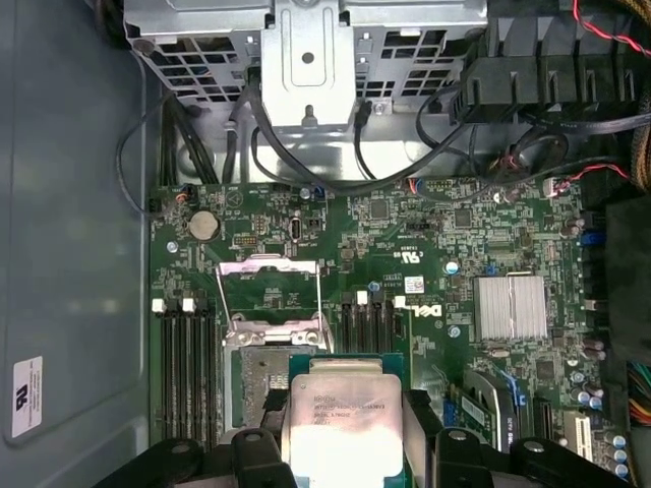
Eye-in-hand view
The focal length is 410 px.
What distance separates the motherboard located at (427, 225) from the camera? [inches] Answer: 10.9
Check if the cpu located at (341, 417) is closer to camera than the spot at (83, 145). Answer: yes
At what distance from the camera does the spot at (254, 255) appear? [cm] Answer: 28.0
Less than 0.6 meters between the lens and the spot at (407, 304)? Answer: yes
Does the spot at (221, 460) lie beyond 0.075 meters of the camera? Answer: yes
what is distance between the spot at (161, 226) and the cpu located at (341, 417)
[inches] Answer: 7.8
